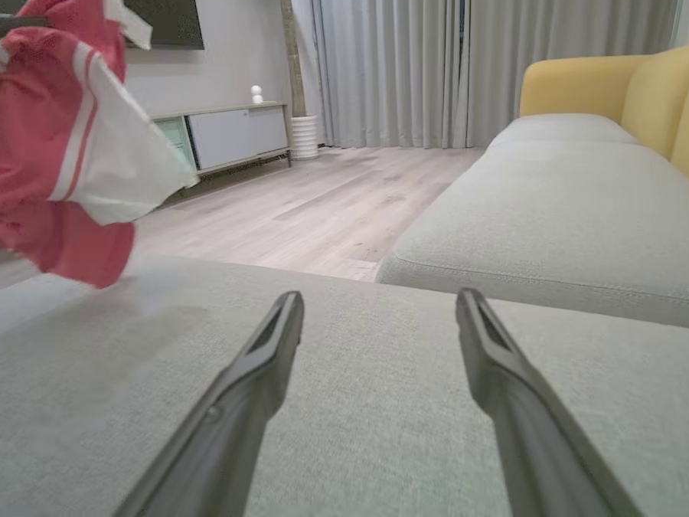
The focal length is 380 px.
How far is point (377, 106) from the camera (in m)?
3.763
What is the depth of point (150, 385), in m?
0.262
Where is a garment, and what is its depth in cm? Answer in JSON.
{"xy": [76, 165], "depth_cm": 29.8}
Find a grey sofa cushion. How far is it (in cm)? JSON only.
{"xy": [573, 227], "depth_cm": 54.6}
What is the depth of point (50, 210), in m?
0.312
